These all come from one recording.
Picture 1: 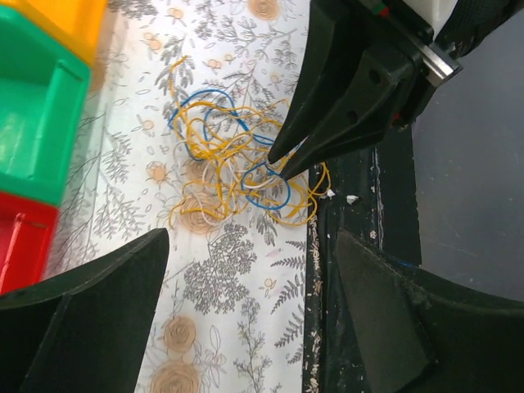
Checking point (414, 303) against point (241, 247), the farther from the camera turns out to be point (241, 247).
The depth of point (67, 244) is 26 centimetres.
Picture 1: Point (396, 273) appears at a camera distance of 9 centimetres.
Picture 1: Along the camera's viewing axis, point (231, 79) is 34 centimetres out.
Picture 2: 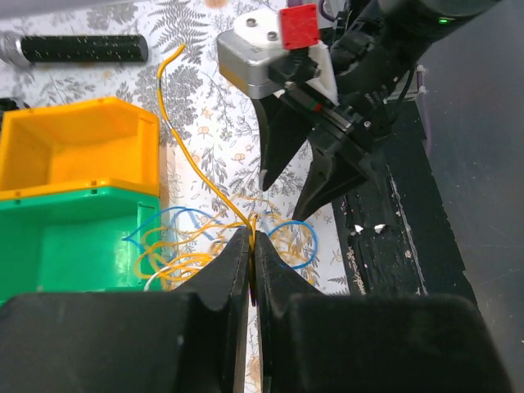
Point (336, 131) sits 21 centimetres from the camera.
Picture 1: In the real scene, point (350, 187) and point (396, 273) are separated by 28 centimetres, point to point.
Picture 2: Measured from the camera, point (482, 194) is 41 centimetres away.
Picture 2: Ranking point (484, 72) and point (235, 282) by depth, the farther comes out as point (484, 72).
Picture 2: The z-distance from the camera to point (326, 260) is 40 centimetres.
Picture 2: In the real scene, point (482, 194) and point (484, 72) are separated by 20 centimetres, point to point.
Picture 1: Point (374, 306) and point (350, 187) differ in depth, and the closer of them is point (374, 306).
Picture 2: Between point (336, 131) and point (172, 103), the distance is 34 centimetres.
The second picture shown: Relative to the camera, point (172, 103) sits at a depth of 48 centimetres.
